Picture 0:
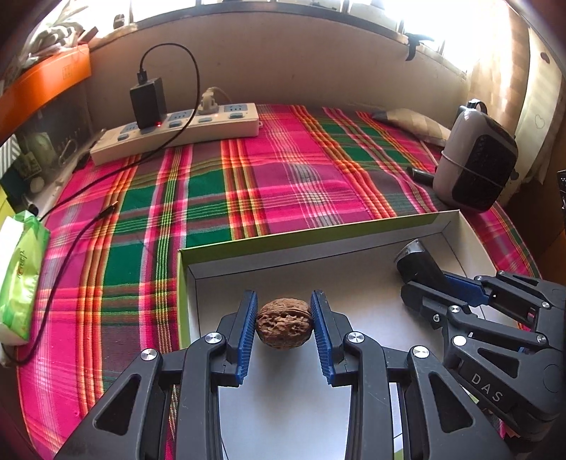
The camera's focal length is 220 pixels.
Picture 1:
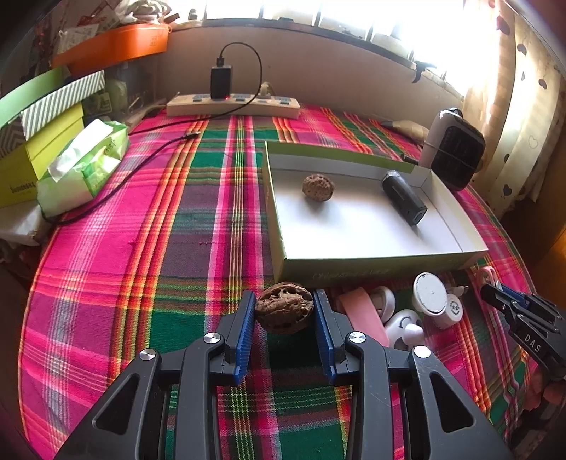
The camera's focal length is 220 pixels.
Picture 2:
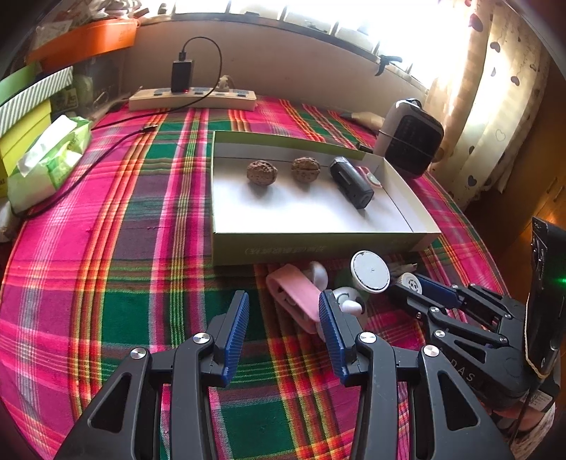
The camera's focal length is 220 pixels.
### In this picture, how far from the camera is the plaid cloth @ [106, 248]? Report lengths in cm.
around 13.1 centimeters

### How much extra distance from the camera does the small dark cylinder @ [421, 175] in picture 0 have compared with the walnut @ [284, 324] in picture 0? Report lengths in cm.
around 13.9 centimeters

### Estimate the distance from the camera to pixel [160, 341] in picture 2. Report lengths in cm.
around 10.8 centimeters

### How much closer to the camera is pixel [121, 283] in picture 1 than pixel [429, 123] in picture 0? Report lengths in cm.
19.2 centimeters

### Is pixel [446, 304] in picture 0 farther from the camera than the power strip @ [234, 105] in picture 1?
no

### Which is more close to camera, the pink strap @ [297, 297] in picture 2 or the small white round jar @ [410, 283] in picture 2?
the pink strap

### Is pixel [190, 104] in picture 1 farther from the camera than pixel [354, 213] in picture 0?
yes

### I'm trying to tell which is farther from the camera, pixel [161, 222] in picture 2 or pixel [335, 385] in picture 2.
pixel [161, 222] in picture 2

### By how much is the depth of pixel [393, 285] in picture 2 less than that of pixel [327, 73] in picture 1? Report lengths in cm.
26.3 centimeters

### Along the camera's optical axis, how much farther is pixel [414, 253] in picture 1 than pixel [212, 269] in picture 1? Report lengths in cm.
around 4.1 centimeters

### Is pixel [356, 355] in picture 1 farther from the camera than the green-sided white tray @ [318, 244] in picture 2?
no

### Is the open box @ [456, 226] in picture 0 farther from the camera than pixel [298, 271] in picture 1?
yes

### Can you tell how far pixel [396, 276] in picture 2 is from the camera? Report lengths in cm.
around 17.9 centimeters

